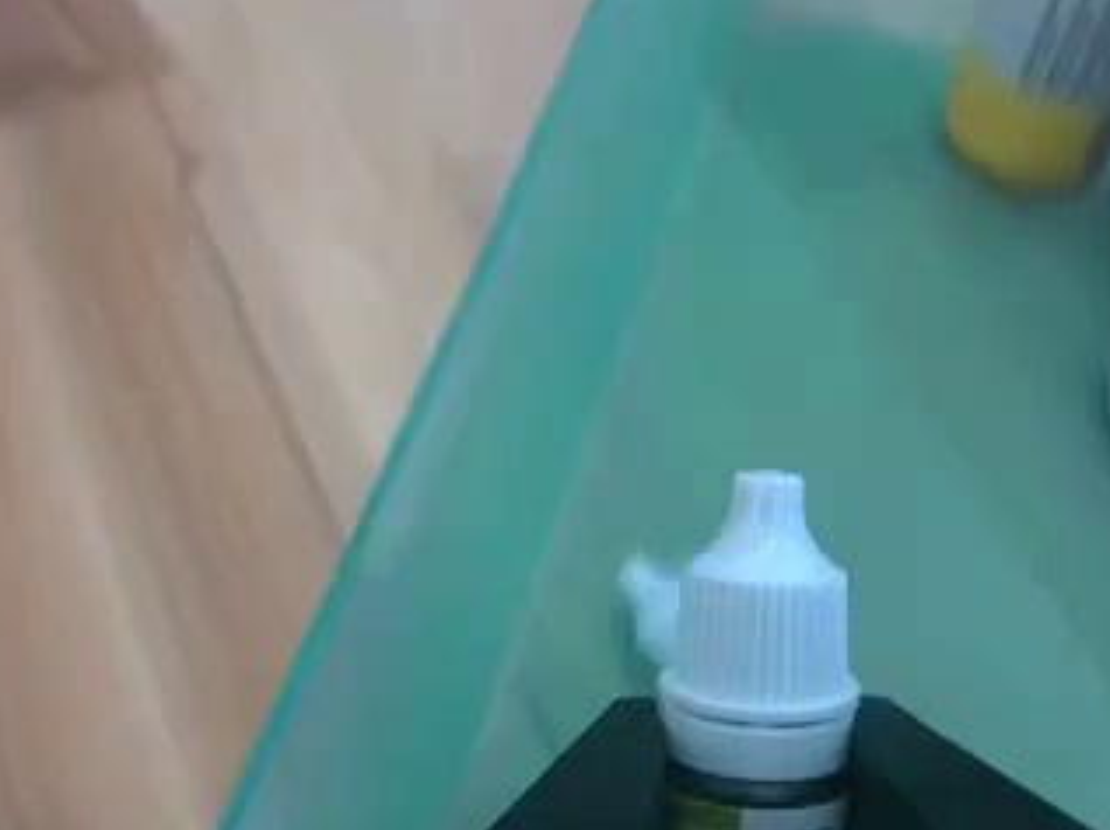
Would the white cap at (758,667) be narrow enough for fingers opened to 1 inch?
Answer: Yes
Right or left? Which way must the white cap at (758,667) be moved for it to appear horizontally centred in the photo?
Answer: left
